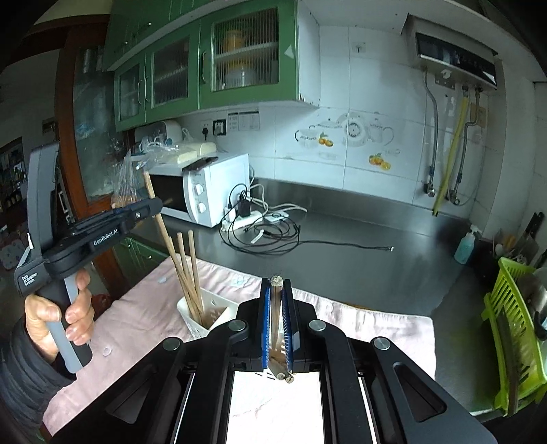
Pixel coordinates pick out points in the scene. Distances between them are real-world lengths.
distance from the spot at pixel column 255, row 146 to the spot at pixel column 176, row 318 is roughly 0.826 m
The camera is separated from the spot at pixel column 213, row 226 by 0.838 m.
Looking at the spot at pixel column 324, row 288 and the spot at pixel column 331, row 83, the one further back is the spot at pixel column 331, row 83.
